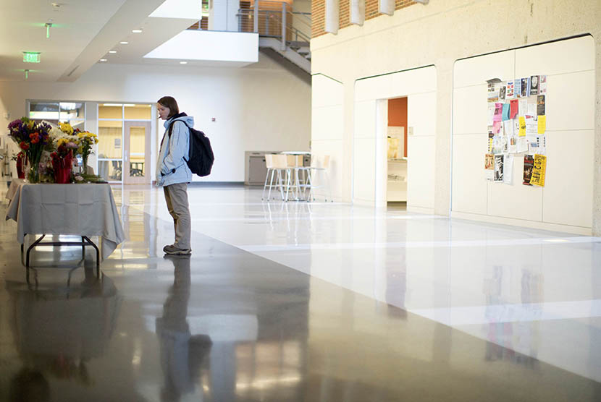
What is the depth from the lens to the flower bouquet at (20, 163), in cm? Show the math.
Edge pixels: (19, 151), (24, 179)
Physical size across the view ≈ 32.4 cm
Apparent size = sqrt((24 - 19)^2 + (179 - 151)^2) = 28 px
Focal length ≈ 720 px
Distance = focal length * physical size / apparent size = 720 * 32.4 / 28 = 833.1 cm
